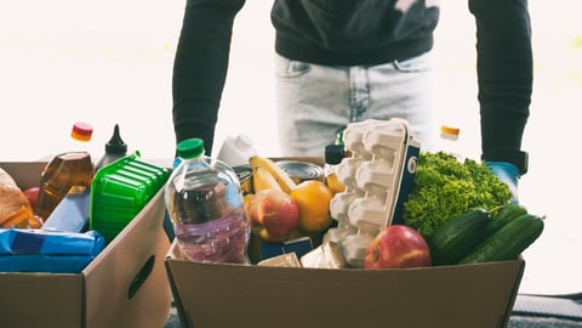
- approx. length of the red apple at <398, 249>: 0.072 m.
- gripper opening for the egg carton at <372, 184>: 0.093 m.
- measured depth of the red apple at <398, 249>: 1.092 m.
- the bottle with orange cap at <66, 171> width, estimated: 0.070 m.
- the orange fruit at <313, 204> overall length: 0.070 m.
